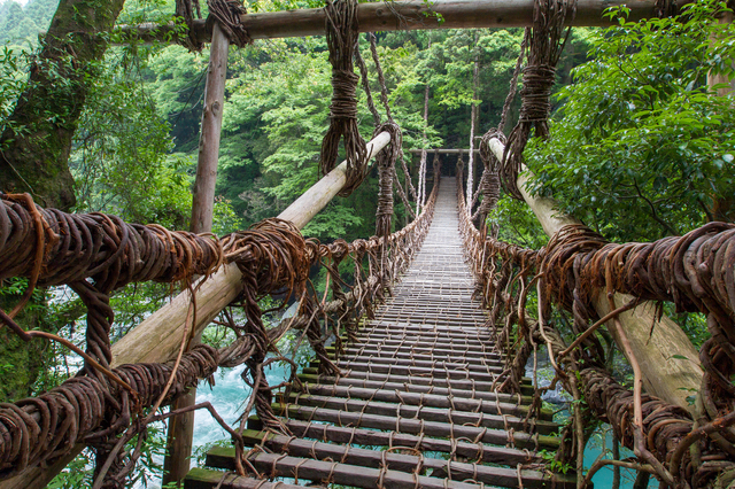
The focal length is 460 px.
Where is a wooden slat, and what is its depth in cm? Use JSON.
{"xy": [422, 428], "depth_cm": 323.0}
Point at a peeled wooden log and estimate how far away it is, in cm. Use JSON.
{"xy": [635, 321], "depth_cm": 263.7}
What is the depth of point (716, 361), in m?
1.739
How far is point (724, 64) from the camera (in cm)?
314.6
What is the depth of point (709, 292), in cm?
169.0
